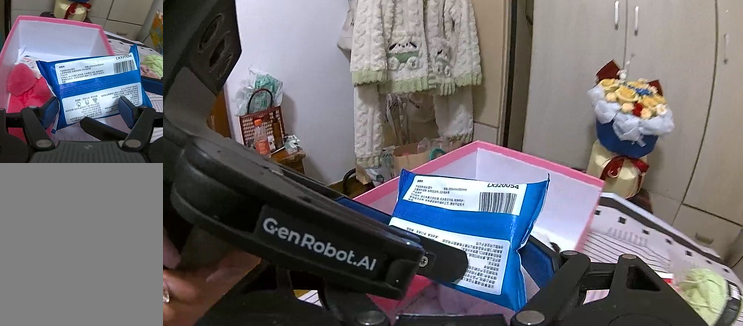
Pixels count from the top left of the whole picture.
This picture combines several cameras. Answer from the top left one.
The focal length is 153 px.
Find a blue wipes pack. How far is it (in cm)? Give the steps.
Pixel: (96, 85)
Endpoints: (88, 57), (101, 118)
Apparent size = sqrt((101 - 88)**2 + (118 - 57)**2) = 62 px
Actual size ~ 6.7 cm
Depth = focal length * actual size / apparent size = 153 * 6.7 / 62 = 16.5 cm
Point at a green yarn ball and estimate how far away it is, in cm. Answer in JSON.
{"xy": [155, 62], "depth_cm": 41.6}
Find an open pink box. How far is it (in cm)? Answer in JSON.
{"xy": [53, 21], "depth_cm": 34.8}
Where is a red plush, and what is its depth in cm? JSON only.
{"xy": [22, 78], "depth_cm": 27.3}
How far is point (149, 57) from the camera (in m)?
0.43
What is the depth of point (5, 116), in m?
0.08
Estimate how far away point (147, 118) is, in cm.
8.5
